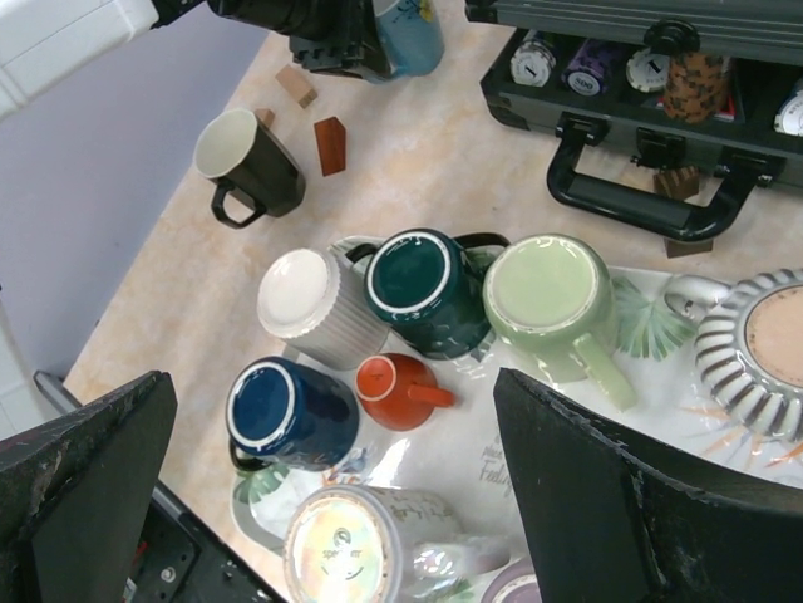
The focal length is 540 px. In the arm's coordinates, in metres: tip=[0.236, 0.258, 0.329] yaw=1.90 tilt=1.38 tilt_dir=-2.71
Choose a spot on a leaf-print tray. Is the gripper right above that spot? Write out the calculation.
Leaf-print tray: at (442, 459)
Where the gripper would land: (541, 508)
Gap right in the picture: about -0.070 m
Gap up in the picture: about 0.042 m
Picture right, in the arm's axes = (cos(yaw), sin(yaw)) = (cos(1.90), sin(1.90)) = (-0.323, 0.946)
Picture up, in the arm's axes = (-sin(yaw), cos(yaw)) = (-0.946, -0.323)
Move = gap right * picture right + gap up * picture up = -0.070 * (-0.323, 0.946) + 0.042 * (-0.946, -0.323) = (-0.017, -0.080) m
Target = tip + move = (0.236, 0.258) + (-0.017, -0.080) = (0.219, 0.178) m
Distance to move = sqrt((-0.017)^2 + (-0.080)^2) = 0.082 m
Lined up (within 0.02 m)? 0.082 >= 0.02, so no
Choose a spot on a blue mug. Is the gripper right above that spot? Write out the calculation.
Blue mug: at (290, 407)
Where the gripper would land: (541, 508)
Gap right in the picture: about -0.162 m
Gap up in the picture: about 0.076 m
Picture right, in the arm's axes = (cos(yaw), sin(yaw)) = (cos(1.90), sin(1.90)) = (-0.323, 0.946)
Picture up, in the arm's axes = (-sin(yaw), cos(yaw)) = (-0.946, -0.323)
Move = gap right * picture right + gap up * picture up = -0.162 * (-0.323, 0.946) + 0.076 * (-0.946, -0.323) = (-0.020, -0.178) m
Target = tip + move = (0.236, 0.258) + (-0.020, -0.178) = (0.216, 0.080) m
Distance to move = sqrt((-0.020)^2 + (-0.178)^2) = 0.179 m
Lined up (within 0.02 m)? 0.179 >= 0.02, so no
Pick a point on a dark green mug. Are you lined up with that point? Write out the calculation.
Dark green mug: at (423, 275)
Where the gripper would land: (541, 508)
Gap right in the picture: about -0.044 m
Gap up in the picture: about 0.159 m
Picture right, in the arm's axes = (cos(yaw), sin(yaw)) = (cos(1.90), sin(1.90)) = (-0.323, 0.946)
Picture up, in the arm's axes = (-sin(yaw), cos(yaw)) = (-0.946, -0.323)
Move = gap right * picture right + gap up * picture up = -0.044 * (-0.323, 0.946) + 0.159 * (-0.946, -0.323) = (-0.136, -0.093) m
Target = tip + move = (0.236, 0.258) + (-0.136, -0.093) = (0.100, 0.165) m
Distance to move = sqrt((-0.136)^2 + (-0.093)^2) = 0.165 m
Lined up (within 0.02 m)? 0.165 >= 0.02, so no
